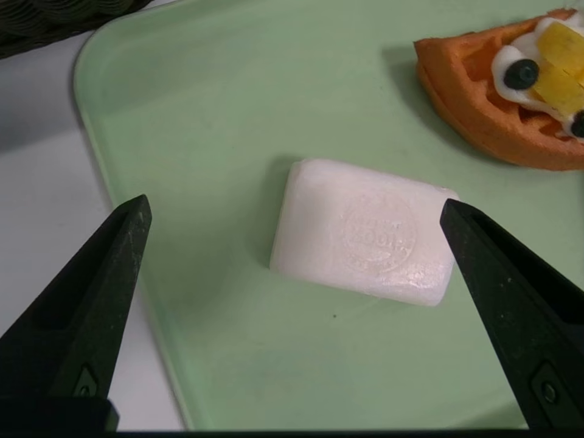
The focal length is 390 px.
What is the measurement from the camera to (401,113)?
22.3 centimetres

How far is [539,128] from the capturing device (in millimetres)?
193

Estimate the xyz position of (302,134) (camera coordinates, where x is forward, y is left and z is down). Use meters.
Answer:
(0.215, -0.005, -0.046)

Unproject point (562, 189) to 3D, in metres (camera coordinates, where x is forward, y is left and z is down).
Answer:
(0.235, -0.155, -0.017)

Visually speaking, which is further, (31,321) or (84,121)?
(84,121)

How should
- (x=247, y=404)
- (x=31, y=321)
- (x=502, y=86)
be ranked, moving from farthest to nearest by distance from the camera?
(x=247, y=404)
(x=502, y=86)
(x=31, y=321)

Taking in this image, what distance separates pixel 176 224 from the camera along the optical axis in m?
0.20

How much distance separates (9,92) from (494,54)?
245mm

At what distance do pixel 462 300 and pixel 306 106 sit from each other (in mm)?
138

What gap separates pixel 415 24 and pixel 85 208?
20.9cm

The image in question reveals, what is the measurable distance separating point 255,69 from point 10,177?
0.14 meters

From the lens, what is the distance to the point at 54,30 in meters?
0.18

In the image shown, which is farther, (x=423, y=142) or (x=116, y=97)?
(x=423, y=142)

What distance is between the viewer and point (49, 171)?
0.650 ft

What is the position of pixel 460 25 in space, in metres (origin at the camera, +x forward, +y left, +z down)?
(0.231, -0.096, -0.111)

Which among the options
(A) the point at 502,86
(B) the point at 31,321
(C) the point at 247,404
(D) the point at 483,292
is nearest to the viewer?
(B) the point at 31,321

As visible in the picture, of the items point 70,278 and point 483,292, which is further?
point 483,292

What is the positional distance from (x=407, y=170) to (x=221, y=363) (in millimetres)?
145

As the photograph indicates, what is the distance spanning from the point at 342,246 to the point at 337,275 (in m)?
0.01

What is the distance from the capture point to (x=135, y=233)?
0.11m

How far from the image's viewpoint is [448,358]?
22.1 centimetres

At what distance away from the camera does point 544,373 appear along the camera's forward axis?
8.1 centimetres

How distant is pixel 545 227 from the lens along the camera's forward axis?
23.2 centimetres
